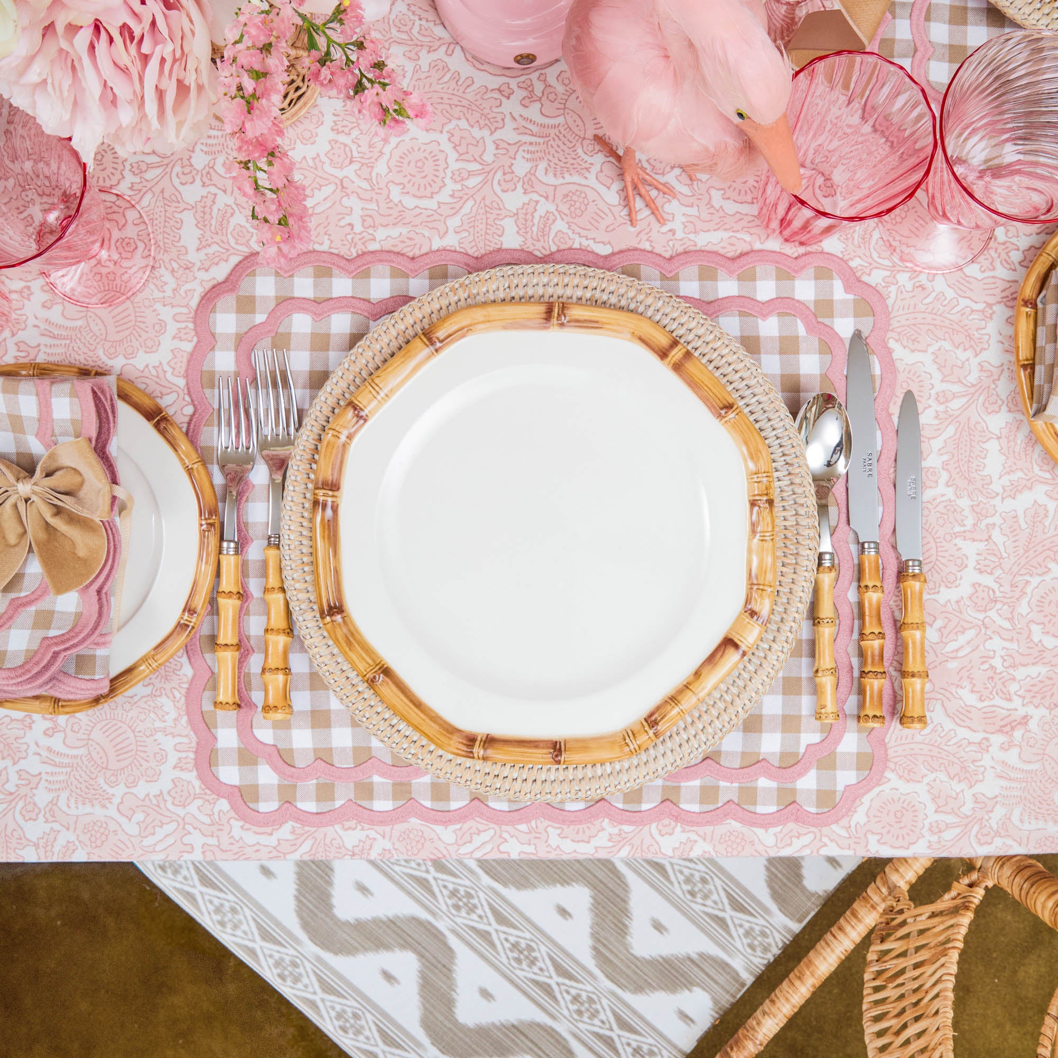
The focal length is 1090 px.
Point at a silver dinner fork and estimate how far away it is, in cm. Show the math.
Location: (276, 463)
Edge pixels: (273, 349), (276, 717)
Apparent size = √((276 - 273)² + (717 - 349)²) = 368 px
Real size ≈ 22.2 cm
Depth = focal length · real size / apparent size = 1090 · 22.2 / 368 = 65.8 cm
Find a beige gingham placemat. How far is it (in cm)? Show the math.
Location: (322, 728)
Edge pixels: (206, 617), (841, 500)
Apparent size = √((841 - 206)² + (617 - 500)²) = 646 px
Real size ≈ 40.1 cm
Depth = focal length · real size / apparent size = 1090 · 40.1 / 646 = 67.7 cm
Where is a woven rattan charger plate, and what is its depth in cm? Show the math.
Location: (786, 535)
Edge pixels: (485, 273), (638, 785)
Apparent size = √((638 - 485)² + (785 - 273)²) = 534 px
Real size ≈ 31.1 cm
Depth = focal length · real size / apparent size = 1090 · 31.1 / 534 = 63.5 cm
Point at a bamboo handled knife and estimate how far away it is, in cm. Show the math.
Location: (867, 528)
Edge pixels: (858, 331), (874, 724)
Apparent size = √((874 - 858)² + (724 - 331)²) = 393 px
Real size ≈ 24.0 cm
Depth = focal length · real size / apparent size = 1090 · 24.0 / 393 = 66.6 cm
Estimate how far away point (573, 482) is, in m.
0.650
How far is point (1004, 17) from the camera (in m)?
0.669
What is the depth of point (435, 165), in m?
0.672
